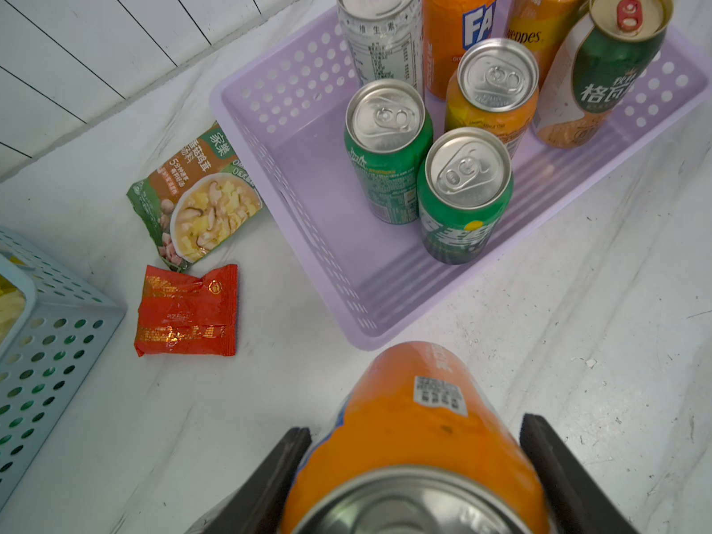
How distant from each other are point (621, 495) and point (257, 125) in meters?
0.45

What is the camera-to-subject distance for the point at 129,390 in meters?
0.33

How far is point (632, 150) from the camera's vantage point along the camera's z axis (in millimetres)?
193

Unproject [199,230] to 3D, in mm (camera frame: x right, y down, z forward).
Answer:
(-158, -35, 332)

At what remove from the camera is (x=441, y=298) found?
0.648 feet

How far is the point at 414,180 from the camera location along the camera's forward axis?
221mm

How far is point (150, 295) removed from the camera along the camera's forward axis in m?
0.31

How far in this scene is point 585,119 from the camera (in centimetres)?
23.6

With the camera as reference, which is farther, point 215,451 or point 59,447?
point 59,447

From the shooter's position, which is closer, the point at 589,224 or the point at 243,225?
the point at 589,224

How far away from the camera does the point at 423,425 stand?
0.06 m

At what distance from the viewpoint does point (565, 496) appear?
5.6cm

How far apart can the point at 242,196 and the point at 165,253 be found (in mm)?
98

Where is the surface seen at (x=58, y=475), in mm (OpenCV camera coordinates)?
(-279, 185, 325)

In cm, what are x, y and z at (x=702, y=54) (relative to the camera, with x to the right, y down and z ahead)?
(25.2, -14.6, 18.6)

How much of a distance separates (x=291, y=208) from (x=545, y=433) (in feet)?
0.76

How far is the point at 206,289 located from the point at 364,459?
0.29m

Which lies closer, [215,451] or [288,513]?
[288,513]

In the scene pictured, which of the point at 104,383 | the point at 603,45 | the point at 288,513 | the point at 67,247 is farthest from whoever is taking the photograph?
the point at 67,247

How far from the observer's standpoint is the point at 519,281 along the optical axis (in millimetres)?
265

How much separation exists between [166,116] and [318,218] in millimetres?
229

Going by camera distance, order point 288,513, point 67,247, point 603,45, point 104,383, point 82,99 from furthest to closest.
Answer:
1. point 82,99
2. point 67,247
3. point 104,383
4. point 603,45
5. point 288,513

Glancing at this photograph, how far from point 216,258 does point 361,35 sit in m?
0.24
